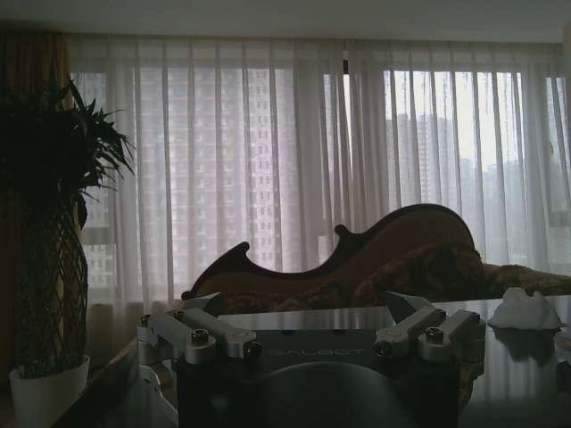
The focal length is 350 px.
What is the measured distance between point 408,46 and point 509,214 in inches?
60.23

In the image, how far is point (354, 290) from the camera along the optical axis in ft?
5.832

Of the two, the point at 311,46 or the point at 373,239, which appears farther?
the point at 311,46

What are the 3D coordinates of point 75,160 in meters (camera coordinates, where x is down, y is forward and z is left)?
(-0.272, 1.681, 1.010)

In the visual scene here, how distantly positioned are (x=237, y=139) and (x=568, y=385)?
236.1 cm

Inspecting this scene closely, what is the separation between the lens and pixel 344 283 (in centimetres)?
182.6

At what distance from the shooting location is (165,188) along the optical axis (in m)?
2.454

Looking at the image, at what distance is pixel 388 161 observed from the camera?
8.735 ft

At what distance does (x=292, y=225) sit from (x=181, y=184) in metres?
0.834

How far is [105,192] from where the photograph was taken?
2.415 m

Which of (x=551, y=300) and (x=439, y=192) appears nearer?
(x=551, y=300)

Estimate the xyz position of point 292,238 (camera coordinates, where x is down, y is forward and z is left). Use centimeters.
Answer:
(15.2, 254.1, -5.0)

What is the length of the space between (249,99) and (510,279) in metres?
1.967

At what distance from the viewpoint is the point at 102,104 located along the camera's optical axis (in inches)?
94.87

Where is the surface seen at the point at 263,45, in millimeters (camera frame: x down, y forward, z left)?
(-1255, 2555, 157)

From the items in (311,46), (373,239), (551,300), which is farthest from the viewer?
(311,46)

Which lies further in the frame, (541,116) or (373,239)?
(541,116)

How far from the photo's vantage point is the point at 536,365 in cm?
42.4

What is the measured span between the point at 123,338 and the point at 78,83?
1.788 meters

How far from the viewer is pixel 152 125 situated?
245.9 centimetres

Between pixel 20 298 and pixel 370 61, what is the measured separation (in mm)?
2671

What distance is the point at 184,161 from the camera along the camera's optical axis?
247.4 cm

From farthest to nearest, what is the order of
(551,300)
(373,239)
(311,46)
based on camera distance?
(311,46) → (373,239) → (551,300)
